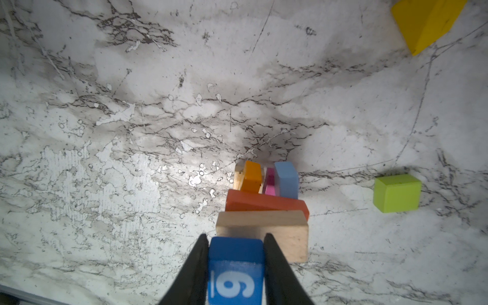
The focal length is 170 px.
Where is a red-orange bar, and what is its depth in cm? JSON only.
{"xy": [263, 203], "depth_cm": 12.4}
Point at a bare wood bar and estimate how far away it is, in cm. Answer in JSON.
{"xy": [288, 232], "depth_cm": 10.8}
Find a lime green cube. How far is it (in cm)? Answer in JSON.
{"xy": [397, 192], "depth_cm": 15.8}
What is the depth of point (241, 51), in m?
0.14
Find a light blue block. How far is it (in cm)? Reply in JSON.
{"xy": [286, 179], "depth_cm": 13.0}
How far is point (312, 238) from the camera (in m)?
0.20
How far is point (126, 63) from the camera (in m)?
0.15
